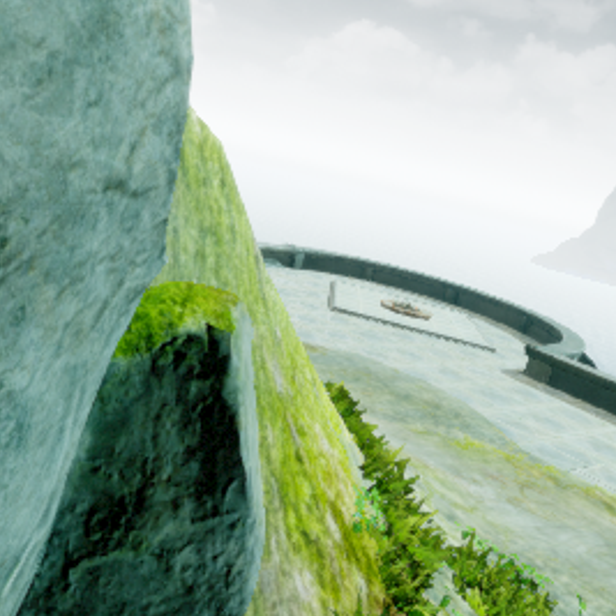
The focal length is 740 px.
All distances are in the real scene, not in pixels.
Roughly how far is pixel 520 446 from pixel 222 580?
13.9 meters

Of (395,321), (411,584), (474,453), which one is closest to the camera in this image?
(411,584)

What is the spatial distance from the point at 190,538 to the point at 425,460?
31.8ft

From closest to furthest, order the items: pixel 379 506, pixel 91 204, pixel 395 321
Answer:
pixel 91 204 < pixel 379 506 < pixel 395 321

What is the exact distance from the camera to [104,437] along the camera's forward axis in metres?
3.19

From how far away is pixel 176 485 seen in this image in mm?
3384

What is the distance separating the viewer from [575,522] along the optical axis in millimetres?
12370

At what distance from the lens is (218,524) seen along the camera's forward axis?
352cm

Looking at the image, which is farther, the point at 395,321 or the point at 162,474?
the point at 395,321

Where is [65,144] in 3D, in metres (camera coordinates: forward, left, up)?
(2.14, 0.74, 0.50)

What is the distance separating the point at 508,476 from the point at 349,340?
367 inches

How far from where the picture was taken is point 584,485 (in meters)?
14.2

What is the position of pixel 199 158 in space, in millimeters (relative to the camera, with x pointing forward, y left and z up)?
(5880, 894, 1246)

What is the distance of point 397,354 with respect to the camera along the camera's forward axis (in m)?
22.2

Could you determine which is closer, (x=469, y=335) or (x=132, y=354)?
(x=132, y=354)

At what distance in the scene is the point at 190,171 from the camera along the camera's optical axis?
5770mm

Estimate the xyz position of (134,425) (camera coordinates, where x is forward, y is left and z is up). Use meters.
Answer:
(3.25, 0.75, -0.48)

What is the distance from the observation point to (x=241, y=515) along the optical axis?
3575 mm

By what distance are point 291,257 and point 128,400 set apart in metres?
28.9

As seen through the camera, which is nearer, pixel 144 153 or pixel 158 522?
pixel 144 153

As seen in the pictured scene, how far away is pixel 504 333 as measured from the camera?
29712mm

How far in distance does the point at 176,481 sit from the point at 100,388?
550mm

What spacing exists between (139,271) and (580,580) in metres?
9.25
